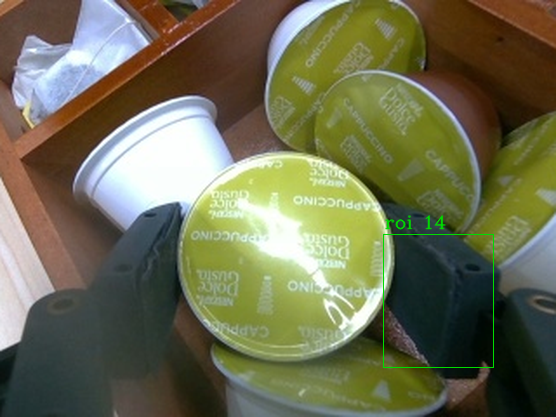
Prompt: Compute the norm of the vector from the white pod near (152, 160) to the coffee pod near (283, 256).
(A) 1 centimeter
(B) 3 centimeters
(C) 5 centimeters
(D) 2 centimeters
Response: C

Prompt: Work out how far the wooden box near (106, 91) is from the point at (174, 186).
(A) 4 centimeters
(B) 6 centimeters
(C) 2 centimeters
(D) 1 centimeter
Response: A

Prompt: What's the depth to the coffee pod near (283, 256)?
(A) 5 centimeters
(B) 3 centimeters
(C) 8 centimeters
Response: C

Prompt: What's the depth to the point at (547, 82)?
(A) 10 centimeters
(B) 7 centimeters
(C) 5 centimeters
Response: A

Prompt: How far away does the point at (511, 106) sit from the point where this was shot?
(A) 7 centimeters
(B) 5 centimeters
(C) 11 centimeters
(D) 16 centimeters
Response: C

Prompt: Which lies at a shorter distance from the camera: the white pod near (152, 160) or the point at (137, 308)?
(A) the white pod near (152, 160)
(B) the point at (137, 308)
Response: B

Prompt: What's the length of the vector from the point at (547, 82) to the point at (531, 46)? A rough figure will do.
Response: 1 centimeter

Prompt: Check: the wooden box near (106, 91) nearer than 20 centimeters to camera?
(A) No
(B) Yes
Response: B

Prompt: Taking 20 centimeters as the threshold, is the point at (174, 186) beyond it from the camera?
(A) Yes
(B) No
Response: B

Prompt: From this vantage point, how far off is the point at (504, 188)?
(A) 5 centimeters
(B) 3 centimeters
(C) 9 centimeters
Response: C

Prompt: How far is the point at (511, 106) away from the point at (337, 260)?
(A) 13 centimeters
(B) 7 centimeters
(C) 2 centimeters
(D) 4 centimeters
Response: B

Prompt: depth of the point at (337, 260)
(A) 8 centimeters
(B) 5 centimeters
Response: A

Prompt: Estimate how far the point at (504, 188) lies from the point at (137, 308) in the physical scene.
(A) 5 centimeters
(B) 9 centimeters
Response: B

